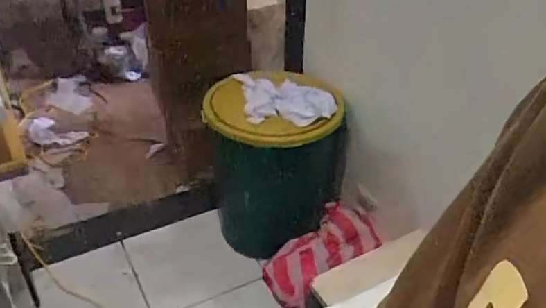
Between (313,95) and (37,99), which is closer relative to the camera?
(313,95)

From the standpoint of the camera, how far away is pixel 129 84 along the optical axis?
278.5 cm

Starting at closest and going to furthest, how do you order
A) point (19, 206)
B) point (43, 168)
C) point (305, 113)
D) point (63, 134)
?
point (305, 113), point (19, 206), point (43, 168), point (63, 134)

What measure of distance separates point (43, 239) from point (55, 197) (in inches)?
8.20

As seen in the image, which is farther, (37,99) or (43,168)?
(37,99)

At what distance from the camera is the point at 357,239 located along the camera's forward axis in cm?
171.1

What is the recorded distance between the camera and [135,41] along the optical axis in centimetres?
280.4

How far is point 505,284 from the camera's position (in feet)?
0.902

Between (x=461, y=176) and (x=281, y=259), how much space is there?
69.1 centimetres

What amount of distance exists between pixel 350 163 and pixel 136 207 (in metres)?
0.807

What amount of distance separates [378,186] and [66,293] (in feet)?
3.481

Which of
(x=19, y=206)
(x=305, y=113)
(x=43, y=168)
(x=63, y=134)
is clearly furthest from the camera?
(x=63, y=134)

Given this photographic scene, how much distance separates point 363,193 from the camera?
170.3cm

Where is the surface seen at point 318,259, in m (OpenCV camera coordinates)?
(0.142, 0.331, 1.667)

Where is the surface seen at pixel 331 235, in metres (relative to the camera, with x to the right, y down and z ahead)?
(0.186, 0.258, 1.687)

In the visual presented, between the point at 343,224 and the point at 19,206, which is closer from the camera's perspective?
the point at 343,224

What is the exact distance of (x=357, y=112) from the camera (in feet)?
5.633

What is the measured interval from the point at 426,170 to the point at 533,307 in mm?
1602

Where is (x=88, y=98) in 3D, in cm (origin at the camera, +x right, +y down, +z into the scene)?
(-91.9, -27.4, 264.7)

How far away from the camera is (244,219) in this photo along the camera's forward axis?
69.87 inches

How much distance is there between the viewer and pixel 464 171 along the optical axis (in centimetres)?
182.8

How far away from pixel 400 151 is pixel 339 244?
364 mm

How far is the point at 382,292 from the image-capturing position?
116.7 cm
